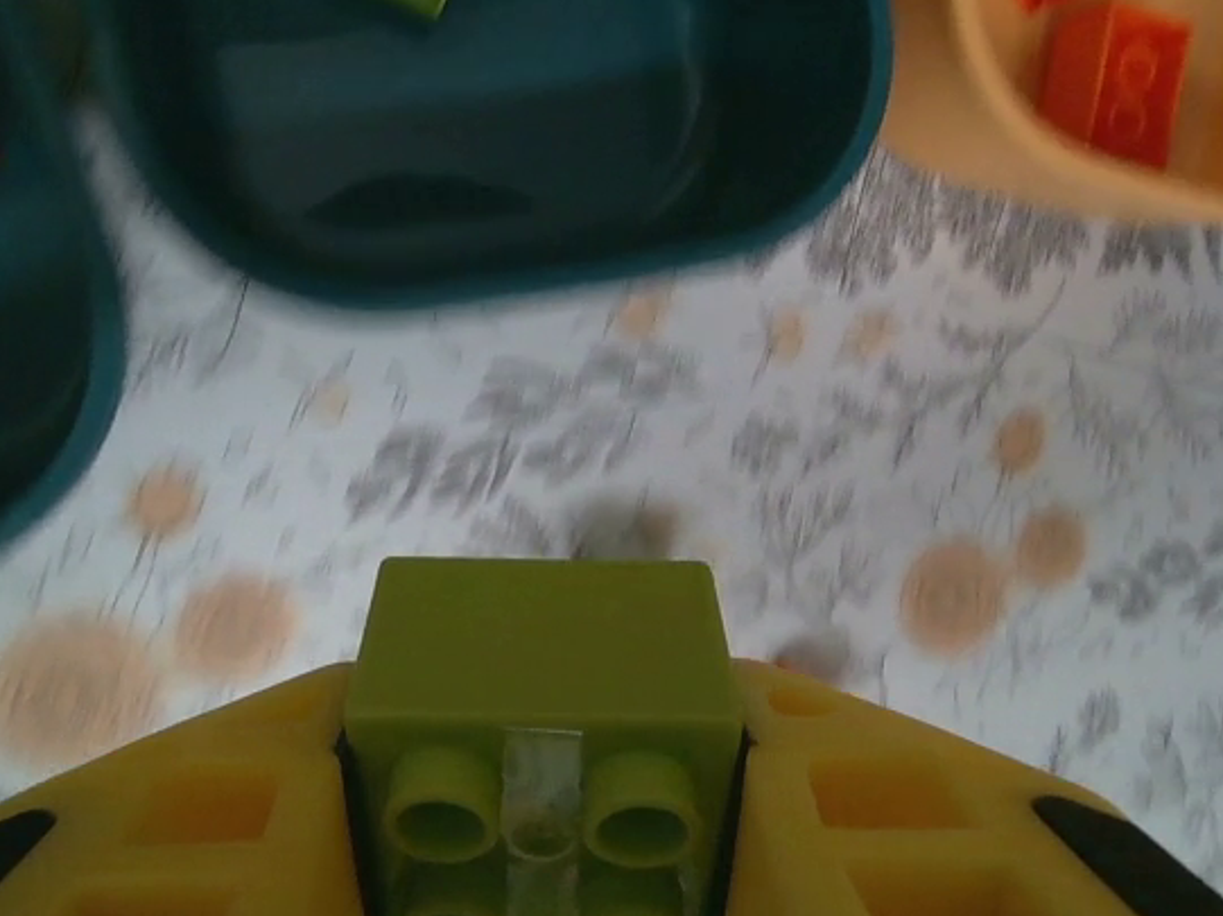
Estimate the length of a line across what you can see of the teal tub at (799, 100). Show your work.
Physical span ≈ 15.9 cm
Opposite edges: (109, 75), (887, 75)
Apparent span = 887 - 109 = 778 px
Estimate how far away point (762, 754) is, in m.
0.071
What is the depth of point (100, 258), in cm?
15.7
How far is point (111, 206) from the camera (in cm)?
21.7
